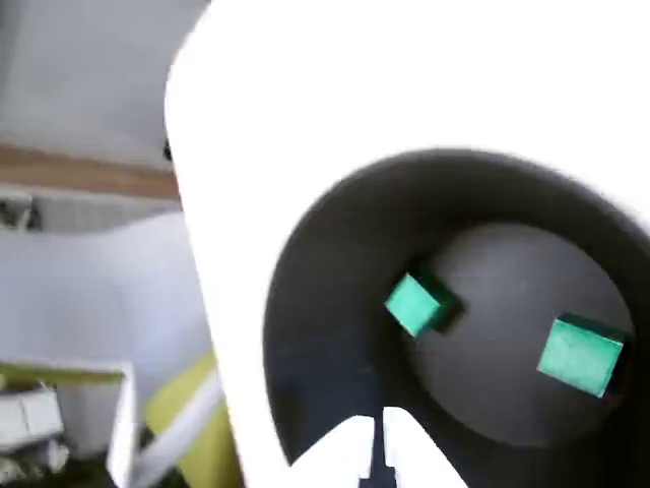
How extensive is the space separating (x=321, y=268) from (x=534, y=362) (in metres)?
0.098

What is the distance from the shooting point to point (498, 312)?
0.507 feet

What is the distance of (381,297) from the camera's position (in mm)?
171

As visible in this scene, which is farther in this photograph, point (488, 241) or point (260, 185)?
point (260, 185)

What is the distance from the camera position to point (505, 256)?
151mm

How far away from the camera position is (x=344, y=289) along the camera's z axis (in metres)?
0.154

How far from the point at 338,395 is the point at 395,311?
4.8 cm

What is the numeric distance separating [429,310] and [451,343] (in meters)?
0.024

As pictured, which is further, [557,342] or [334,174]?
[334,174]

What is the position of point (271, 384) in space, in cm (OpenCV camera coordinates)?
(-0.9, 4.3, 12.8)

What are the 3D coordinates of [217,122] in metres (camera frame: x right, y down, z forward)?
(-0.058, -0.106, 0.259)

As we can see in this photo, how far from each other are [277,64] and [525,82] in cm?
14.0

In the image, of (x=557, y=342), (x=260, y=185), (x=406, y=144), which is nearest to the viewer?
(x=557, y=342)

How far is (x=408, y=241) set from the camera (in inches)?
6.23

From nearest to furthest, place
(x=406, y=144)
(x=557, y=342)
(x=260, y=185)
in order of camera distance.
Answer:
1. (x=557, y=342)
2. (x=406, y=144)
3. (x=260, y=185)

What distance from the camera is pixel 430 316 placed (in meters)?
0.159

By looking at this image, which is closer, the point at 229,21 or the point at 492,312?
the point at 492,312

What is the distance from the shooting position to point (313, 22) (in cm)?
20.1

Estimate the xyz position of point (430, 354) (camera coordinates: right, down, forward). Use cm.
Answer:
(6.6, 4.3, 17.5)

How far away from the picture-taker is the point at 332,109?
19.6 cm

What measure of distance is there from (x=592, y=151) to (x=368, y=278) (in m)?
0.094

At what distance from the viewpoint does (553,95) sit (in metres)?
0.134

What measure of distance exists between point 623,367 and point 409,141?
0.410ft
